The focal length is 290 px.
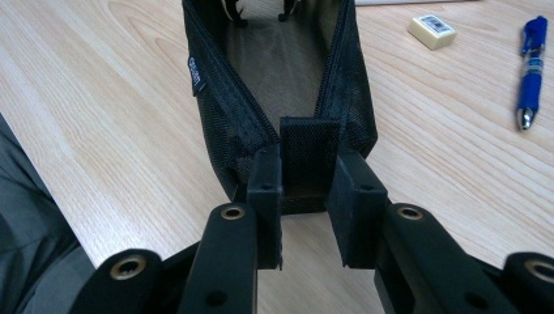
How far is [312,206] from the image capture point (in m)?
0.131

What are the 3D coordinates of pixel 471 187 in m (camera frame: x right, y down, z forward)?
(0.114, 0.018, 0.166)

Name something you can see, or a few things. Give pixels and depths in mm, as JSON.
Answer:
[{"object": "pouch", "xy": [281, 79], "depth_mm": 217}]

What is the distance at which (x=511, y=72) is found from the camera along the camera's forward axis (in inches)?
8.78

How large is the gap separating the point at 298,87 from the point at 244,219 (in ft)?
0.523

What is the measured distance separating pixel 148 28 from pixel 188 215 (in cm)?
19.4

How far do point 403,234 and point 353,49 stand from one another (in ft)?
0.291

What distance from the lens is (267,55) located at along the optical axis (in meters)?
0.233

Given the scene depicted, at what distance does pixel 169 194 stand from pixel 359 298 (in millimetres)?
115

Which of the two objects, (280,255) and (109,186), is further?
(109,186)

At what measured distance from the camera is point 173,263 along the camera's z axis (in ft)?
0.219

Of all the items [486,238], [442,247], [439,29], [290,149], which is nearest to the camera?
[442,247]

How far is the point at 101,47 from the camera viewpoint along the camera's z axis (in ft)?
0.799

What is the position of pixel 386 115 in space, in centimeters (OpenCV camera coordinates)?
(7.6, -2.8, 19.8)

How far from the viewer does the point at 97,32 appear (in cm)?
25.7

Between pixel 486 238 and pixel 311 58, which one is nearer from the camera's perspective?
pixel 486 238

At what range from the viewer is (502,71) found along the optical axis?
22.4 centimetres

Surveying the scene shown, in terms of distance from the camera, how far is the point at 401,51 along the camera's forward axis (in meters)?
0.238
